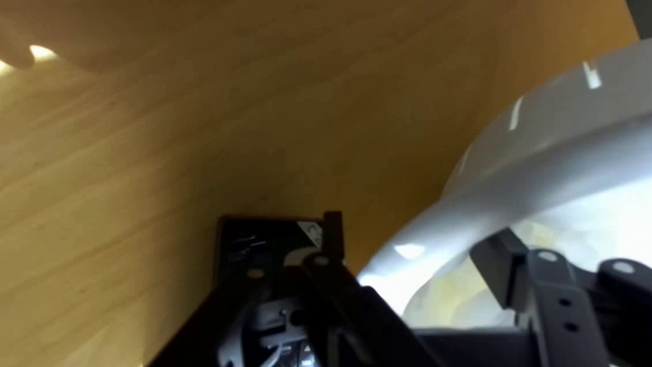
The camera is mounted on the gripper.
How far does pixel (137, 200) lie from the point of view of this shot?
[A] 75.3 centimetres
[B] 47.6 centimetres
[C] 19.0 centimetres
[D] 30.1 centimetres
[C] 19.0 centimetres
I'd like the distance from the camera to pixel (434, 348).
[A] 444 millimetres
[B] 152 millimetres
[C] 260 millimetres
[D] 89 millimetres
[D] 89 millimetres
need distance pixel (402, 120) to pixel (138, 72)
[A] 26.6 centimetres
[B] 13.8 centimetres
[B] 13.8 centimetres
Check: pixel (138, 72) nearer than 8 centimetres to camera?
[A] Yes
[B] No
[B] No
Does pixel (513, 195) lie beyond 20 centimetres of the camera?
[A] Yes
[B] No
[B] No
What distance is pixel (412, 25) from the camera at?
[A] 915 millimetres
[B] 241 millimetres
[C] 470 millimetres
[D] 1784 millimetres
[B] 241 millimetres
